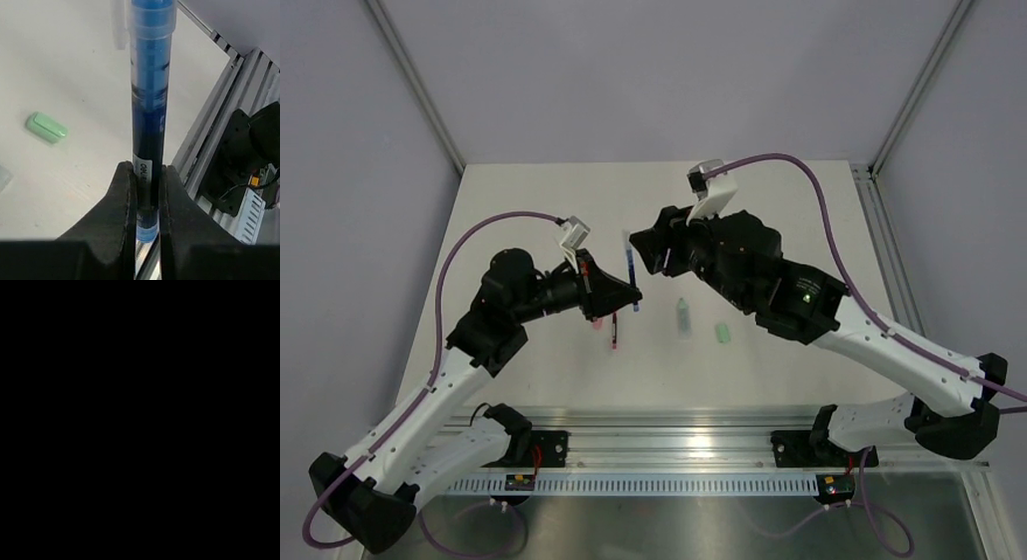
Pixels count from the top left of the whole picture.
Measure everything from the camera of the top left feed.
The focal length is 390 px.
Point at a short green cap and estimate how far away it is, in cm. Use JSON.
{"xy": [45, 127], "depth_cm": 44.6}
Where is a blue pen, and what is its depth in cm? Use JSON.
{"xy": [148, 73], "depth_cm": 9.5}
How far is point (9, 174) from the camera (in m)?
0.41
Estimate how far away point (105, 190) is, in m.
0.47
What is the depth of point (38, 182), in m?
0.43
